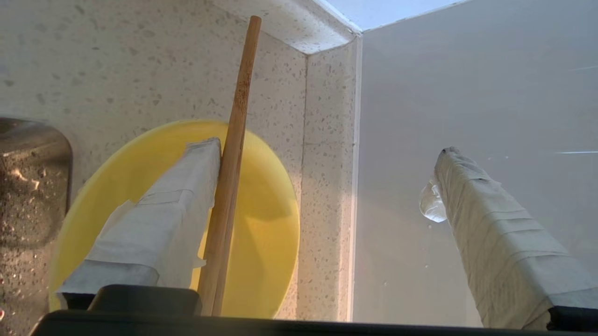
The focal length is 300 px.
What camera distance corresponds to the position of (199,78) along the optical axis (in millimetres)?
202

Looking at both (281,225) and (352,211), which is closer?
(281,225)

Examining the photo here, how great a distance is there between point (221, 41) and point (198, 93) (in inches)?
1.73

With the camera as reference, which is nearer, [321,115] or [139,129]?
[139,129]

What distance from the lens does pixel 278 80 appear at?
0.259 meters

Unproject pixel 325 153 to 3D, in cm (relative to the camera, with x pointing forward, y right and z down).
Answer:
(26.8, 2.3, -1.3)

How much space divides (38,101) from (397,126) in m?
0.234

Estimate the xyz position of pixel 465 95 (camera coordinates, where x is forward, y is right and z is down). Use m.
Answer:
(0.226, 0.125, -0.056)

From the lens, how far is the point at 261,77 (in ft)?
0.799

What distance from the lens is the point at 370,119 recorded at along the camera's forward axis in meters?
0.265

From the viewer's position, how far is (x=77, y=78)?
0.500 feet

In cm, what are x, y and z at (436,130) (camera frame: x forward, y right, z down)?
(23.7, 10.7, -3.0)

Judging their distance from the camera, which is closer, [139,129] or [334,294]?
[139,129]

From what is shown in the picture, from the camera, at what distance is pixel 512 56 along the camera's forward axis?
0.691ft

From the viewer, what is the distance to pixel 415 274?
0.776 ft

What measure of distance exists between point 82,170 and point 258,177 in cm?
9.1

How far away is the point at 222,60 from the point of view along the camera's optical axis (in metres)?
0.215

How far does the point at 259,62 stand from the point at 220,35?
0.039 meters

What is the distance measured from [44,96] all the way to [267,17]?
0.508 feet

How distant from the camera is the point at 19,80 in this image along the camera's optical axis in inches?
5.41

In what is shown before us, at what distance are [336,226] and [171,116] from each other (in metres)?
0.155
